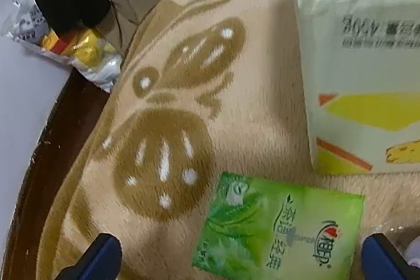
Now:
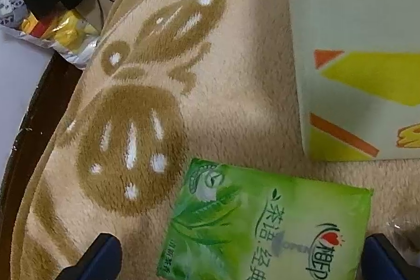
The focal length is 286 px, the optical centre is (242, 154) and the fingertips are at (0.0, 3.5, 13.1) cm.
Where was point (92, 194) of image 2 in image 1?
[128, 202]
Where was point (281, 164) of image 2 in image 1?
[294, 177]
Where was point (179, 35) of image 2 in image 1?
[204, 65]
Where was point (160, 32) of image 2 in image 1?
[187, 61]
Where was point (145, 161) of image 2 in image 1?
[177, 175]
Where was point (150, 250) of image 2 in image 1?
[180, 249]
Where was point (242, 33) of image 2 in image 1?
[261, 65]
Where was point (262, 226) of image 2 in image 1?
[279, 223]
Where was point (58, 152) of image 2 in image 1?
[95, 164]
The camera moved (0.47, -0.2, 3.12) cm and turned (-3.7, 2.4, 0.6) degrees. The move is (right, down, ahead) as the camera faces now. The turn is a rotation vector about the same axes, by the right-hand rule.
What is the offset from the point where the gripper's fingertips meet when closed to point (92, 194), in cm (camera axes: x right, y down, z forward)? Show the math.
Same point in image 1: (128, 202)
Lens distortion: too large to triangulate
Estimated depth ≈ 16.8 cm
Right of the camera ≈ -9.8 cm
Down from the camera ≈ 2.7 cm
From the fingertips = (right, down, depth) − fingertips = (-9.8, 2.7, 16.8) − (0.0, 3.5, 13.1) = (-9.8, -0.8, 3.7) cm
Would closing now pinch that exact spot? no
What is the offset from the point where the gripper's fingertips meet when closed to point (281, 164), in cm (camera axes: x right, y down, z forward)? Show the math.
Same point in image 1: (294, 177)
Lens distortion: small
Without the rotation = (294, 177) rotated by (3.7, -2.4, -0.6) degrees = (282, 158)
Parallax in y = 158 − 164 = -6 px, too small to triangulate
Estimated depth ≈ 13.9 cm
Right of the camera = (x − centre x) × depth ÷ focal length = (281 − 242) × 13.9 ÷ 286 = 1.9 cm
Down from the camera = (y − centre y) × depth ÷ focal length = (164 − 154) × 13.9 ÷ 286 = 0.5 cm
From the fingertips = (right, down, depth) − fingertips = (1.9, 0.5, 13.9) − (0.0, 3.5, 13.1) = (1.9, -3.0, 0.8) cm
Would closing now pinch that exact spot? no
